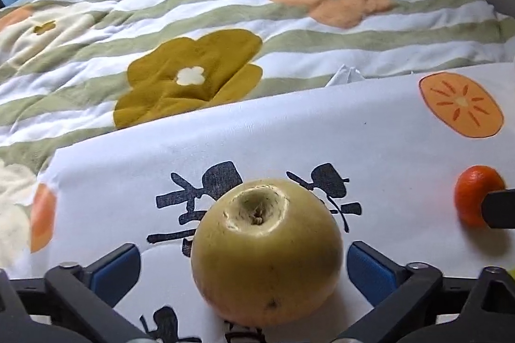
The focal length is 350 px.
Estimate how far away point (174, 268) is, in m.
0.194
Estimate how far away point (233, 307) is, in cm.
14.1
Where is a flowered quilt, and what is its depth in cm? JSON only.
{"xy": [147, 36], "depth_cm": 68.7}
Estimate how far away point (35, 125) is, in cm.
56.5
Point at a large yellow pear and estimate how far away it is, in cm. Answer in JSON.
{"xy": [267, 252], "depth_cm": 13.3}
